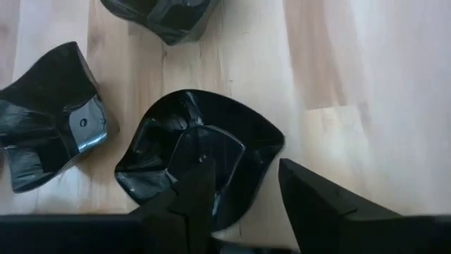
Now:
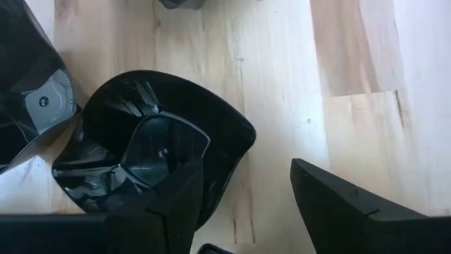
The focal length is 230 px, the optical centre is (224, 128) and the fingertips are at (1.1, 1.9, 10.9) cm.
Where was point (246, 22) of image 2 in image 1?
[234, 49]
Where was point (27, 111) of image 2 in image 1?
[70, 129]
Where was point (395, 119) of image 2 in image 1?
[360, 129]
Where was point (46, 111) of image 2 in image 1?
[85, 130]
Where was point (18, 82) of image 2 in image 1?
[67, 105]
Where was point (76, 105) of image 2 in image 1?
[107, 126]
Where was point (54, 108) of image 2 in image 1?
[91, 128]
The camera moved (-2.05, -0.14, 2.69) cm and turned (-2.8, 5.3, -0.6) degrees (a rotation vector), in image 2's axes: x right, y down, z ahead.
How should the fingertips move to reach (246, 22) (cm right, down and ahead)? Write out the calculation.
Same point in image 1: (234, 49)
Lens distortion: small
With the camera's turn undone = (234, 49) rotated by (2.8, -5.3, 0.6) degrees = (214, 36)
Shift in x = 214 - 246 = -32 px
Pixels from centre = 214 - 224 = -10 px
Depth = (focal length × move right - pixels from centre × move ahead) / shift = (230 × (-2.05) - (-10) × 2.69) / (-32) = (-471.5 - (-26.9)) / (-32) = -444.6 / (-32) = 13.9 cm
Right of the camera = (x - centre x) × depth / focal length = (246 - 224) × 13.9 / 230 = 1.3 cm
Down from the camera = (y - centre y) × depth / focal length = (22 - 128) × 13.9 / 230 = -6.4 cm
From the fingertips = (right, down, depth) - fingertips = (1.3, -6.4, 13.9) - (1.1, 1.9, 10.9) = (0.2, -8.3, 3.0) cm
Is that point where the fingertips would close? no
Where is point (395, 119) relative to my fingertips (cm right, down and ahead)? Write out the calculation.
Same point in image 1: (360, 129)
Lens distortion: small
With the camera's turn undone = (360, 129) rotated by (2.8, -5.3, 0.6) degrees = (333, 119)
Shift in x = 333 - 395 = -62 px
Pixels from centre = 333 - 224 = 109 px
Depth = (focal length × move right - pixels from centre × move ahead) / shift = (230 × (-2.05) - 109 × 2.69) / (-62) = (-471.5 - 293.21) / (-62) = -764.71 / (-62) = 12.3 cm
Right of the camera ≈ 9.3 cm
Down from the camera ≈ -0.5 cm
From the fingertips = (right, down, depth) - fingertips = (9.3, -0.5, 12.3) - (1.1, 1.9, 10.9) = (8.2, -2.4, 1.4) cm
Is that point where the fingertips would close? no
